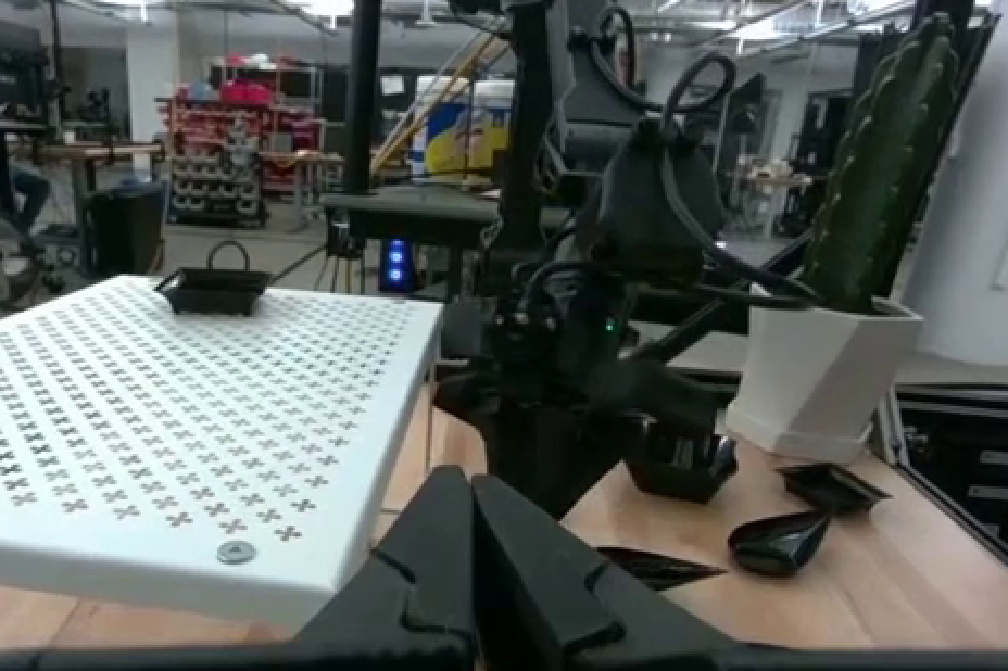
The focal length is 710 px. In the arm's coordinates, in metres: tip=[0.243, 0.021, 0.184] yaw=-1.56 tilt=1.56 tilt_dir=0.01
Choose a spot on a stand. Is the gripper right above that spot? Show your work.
Stand: pixel (103, 418)
Going straight down, the gripper lands: below the image
Gap right in the image: about -0.121 m
Gap up in the image: about 0.140 m
Image right, in the arm's axes = (cos(yaw), sin(yaw)) = (cos(-1.56), sin(-1.56)) = (0.011, -1.000)
Image up, in the arm's axes = (-sin(yaw), cos(yaw)) = (1.000, 0.011)
Move = gap right * image right + gap up * image up = -0.121 * (0.011, -1.000) + 0.140 * (1.000, 0.011) = (0.139, 0.123) m
Target = tip + move = (0.243, 0.021) + (0.139, 0.123) = (0.382, 0.144) m
Length of the move = sqrt(0.139^2 + 0.123^2) = 0.186 m
Lined up (within 0.02 m)? 0.186 >= 0.02, so no
